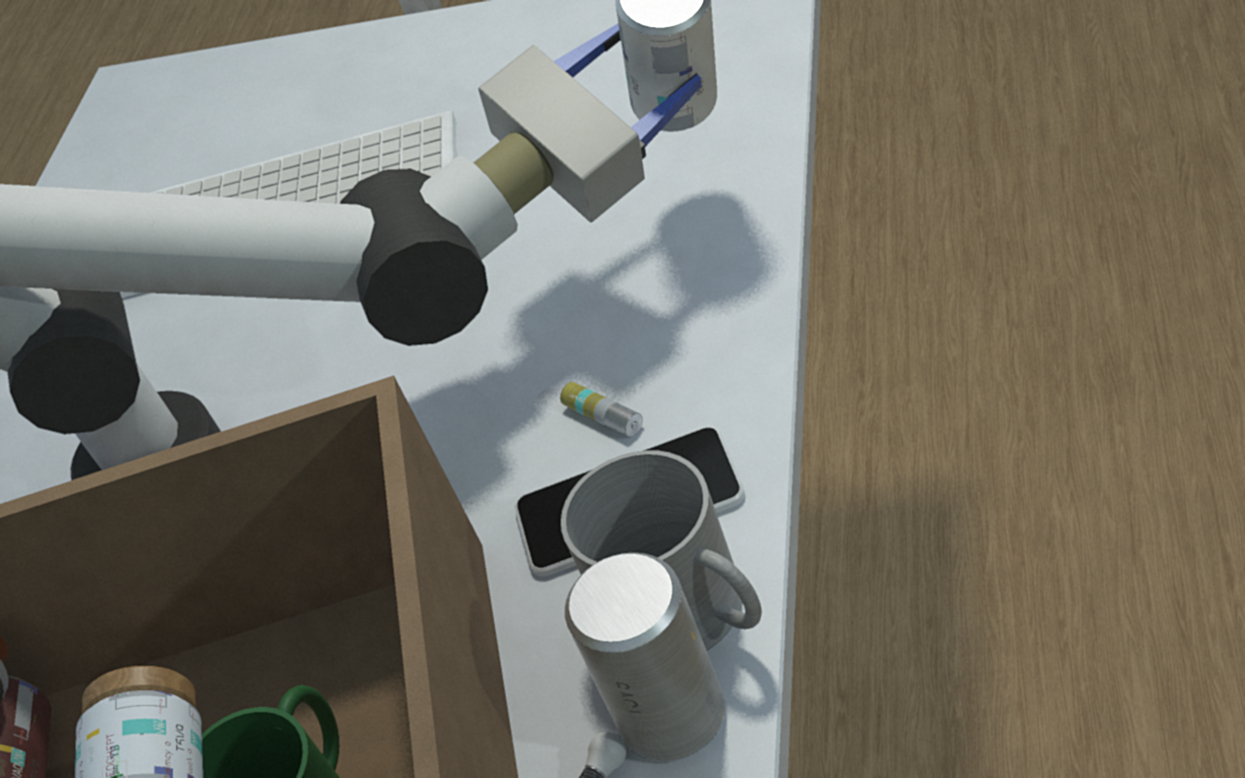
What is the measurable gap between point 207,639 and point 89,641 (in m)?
0.076

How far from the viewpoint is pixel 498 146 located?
1.126 metres

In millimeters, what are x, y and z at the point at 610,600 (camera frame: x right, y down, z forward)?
(-7, 116, 891)

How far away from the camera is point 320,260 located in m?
1.071

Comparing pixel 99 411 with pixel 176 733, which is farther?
pixel 99 411

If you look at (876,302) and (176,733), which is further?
(876,302)

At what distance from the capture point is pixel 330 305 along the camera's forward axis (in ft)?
4.372

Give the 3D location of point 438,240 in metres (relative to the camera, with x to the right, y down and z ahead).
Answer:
(-0.120, -0.096, 1.060)

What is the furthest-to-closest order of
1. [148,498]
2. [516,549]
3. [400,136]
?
[400,136], [516,549], [148,498]

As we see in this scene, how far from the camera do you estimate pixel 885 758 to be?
1970 millimetres

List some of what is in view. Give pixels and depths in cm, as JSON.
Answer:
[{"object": "battery", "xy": [601, 408], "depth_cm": 114.5}]

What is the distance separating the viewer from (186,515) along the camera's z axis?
1024mm

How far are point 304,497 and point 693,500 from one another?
246mm

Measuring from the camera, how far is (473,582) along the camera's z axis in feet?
3.386

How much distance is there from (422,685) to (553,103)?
0.463 metres

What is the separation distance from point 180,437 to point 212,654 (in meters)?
0.190

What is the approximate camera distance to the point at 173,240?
1.049 meters

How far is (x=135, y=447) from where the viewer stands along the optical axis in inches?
46.71
